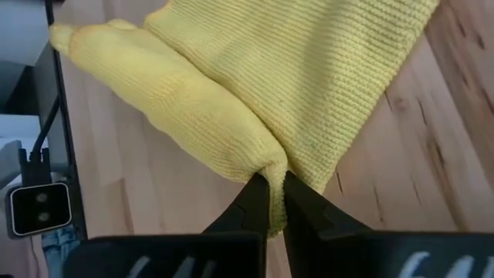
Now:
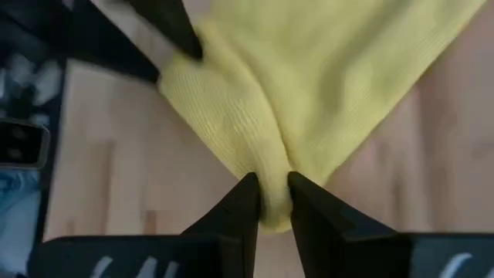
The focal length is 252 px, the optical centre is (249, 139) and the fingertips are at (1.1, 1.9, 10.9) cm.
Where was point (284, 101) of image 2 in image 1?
[264, 92]
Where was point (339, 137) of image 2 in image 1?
[338, 117]
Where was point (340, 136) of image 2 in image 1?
[340, 115]
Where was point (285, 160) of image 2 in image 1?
[284, 157]
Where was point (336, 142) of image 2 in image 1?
[336, 124]
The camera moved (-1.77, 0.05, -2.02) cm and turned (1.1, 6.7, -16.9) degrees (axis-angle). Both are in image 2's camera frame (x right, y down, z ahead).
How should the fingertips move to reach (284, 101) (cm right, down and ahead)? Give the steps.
Same point in image 1: (264, 92)
Lens distortion: small
Without the rotation = (264, 92) rotated by (-1.1, -6.7, 16.9) degrees = (247, 99)
Disparity in x = 247 - 284 = -37 px
Pixels from centre = 247 - 249 = -2 px
Depth = (focal length · move right - pixels from centre · move ahead) / disparity = (252 · (-1.77) - (-2) · (-2.02)) / (-37) = (-446.04 - 4.04) / (-37) = -450.08 / (-37) = 12.2 cm
Right of the camera = (x - centre x) · depth / focal length = (284 - 249) · 12.2 / 252 = 1.7 cm
Down from the camera = (y - centre y) · depth / focal length = (101 - 139) · 12.2 / 252 = -1.8 cm
From the fingertips = (right, down, depth) - fingertips = (1.7, -1.8, 12.2) - (1.1, 1.9, 10.9) = (0.6, -3.7, 1.3) cm
Is that point where the fingertips would close? no
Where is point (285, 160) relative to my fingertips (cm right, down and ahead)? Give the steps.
Same point in image 1: (284, 157)
Lens distortion: small
Without the rotation = (284, 157) rotated by (-1.1, -6.7, 16.9) degrees = (247, 167)
Disparity in x = 247 - 285 = -38 px
Pixels from centre = 247 - 249 = -2 px
Depth = (focal length · move right - pixels from centre · move ahead) / disparity = (252 · (-1.77) - (-2) · (-2.02)) / (-38) = (-446.04 - 4.04) / (-38) = -450.08 / (-38) = 11.8 cm
Right of the camera = (x - centre x) · depth / focal length = (285 - 249) · 11.8 / 252 = 1.7 cm
Down from the camera = (y - centre y) · depth / focal length = (160 - 139) · 11.8 / 252 = 1.0 cm
From the fingertips = (right, down, depth) - fingertips = (1.7, 1.0, 11.8) - (1.1, 1.9, 10.9) = (0.6, -0.9, 0.9) cm
Is that point where the fingertips would close? maybe
